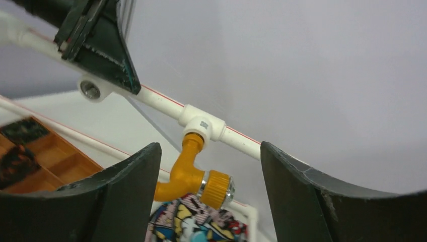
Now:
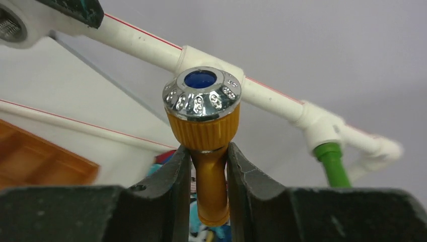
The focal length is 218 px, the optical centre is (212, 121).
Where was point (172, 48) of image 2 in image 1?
[178, 105]
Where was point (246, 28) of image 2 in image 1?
[258, 90]
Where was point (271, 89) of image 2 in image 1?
[245, 137]
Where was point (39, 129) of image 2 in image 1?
[91, 153]
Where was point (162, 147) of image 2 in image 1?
hidden
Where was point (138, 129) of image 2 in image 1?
[165, 164]
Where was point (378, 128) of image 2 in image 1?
[382, 188]
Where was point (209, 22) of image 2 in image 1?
[230, 84]
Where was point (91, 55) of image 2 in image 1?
[140, 101]
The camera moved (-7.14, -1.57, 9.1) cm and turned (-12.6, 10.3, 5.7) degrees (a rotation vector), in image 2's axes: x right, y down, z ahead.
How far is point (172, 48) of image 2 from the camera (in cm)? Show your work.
Match in image 1: (178, 105)
Lens distortion: small
With the camera's turn undone = (178, 105) rotated by (12.6, -10.3, -5.7) degrees = (130, 59)
Parallax in x = 130 - 172 = -42 px
Pixels from centre = 130 - 212 = -82 px
Depth = (focal length * move right - pixels from centre * move ahead) / parallax = (218 * (-7.14) - (-82) * 9.1) / (-42) = (-1556.52 - (-746.2)) / (-42) = -810.32 / (-42) = 19.3 cm
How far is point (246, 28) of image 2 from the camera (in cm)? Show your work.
Match in image 1: (258, 90)
Lens distortion: small
With the camera's turn undone = (258, 90) rotated by (12.6, -10.3, -5.7) degrees = (214, 37)
Parallax in x = 214 - 246 = -32 px
Pixels from centre = 214 - 212 = 2 px
Depth = (focal length * move right - pixels from centre * move ahead) / parallax = (218 * (-7.14) - 2 * 9.1) / (-32) = (-1556.52 - 18.2) / (-32) = -1574.72 / (-32) = 49.2 cm
